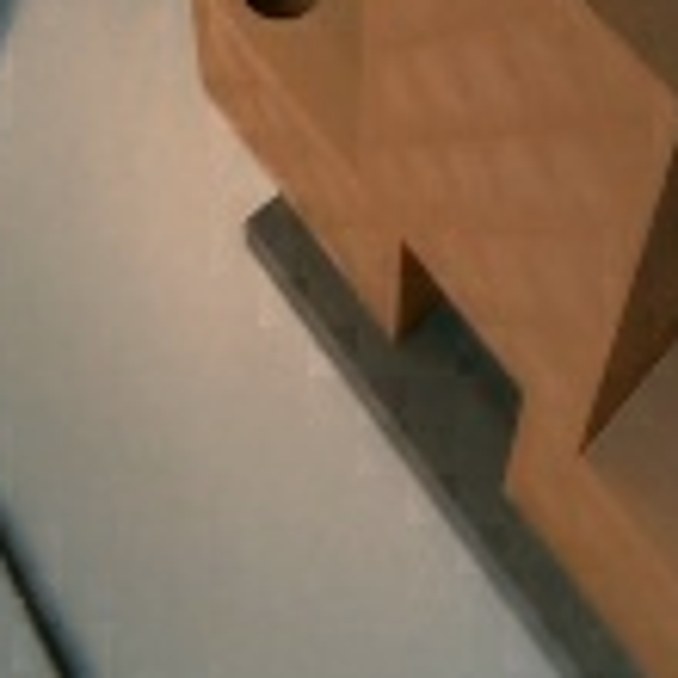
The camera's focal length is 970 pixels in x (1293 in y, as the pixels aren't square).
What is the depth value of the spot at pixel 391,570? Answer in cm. about 25.6 cm
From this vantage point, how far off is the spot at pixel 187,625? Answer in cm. about 30.1 cm
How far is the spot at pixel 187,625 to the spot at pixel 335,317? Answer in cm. about 11.6 cm
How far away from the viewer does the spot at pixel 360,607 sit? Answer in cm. about 26.2 cm
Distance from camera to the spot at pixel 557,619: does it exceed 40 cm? no
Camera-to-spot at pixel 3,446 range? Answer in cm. about 35.0 cm
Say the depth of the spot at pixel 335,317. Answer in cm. about 21.8 cm
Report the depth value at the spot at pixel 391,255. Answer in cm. about 19.6 cm
